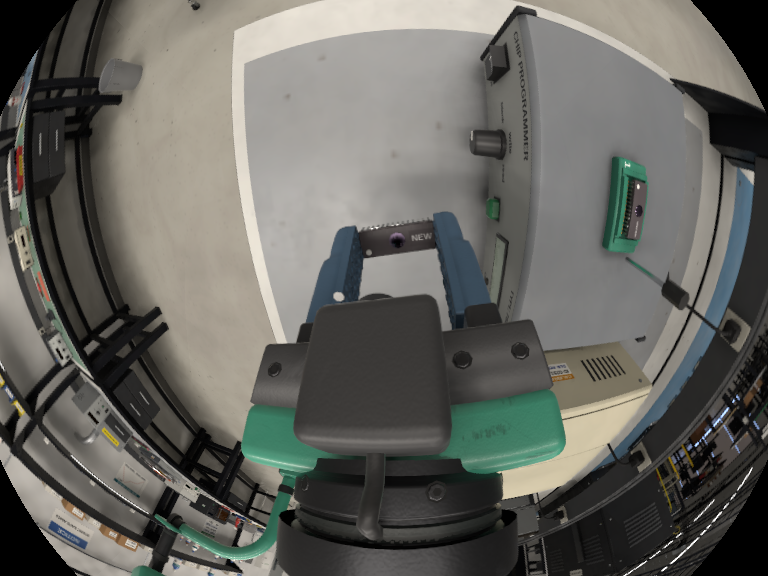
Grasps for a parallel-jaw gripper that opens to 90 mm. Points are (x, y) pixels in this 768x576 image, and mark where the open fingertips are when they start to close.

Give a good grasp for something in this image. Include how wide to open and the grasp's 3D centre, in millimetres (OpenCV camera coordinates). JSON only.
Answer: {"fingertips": [[592, 198], [652, 179]], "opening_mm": 68, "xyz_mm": [156, -65, 101]}

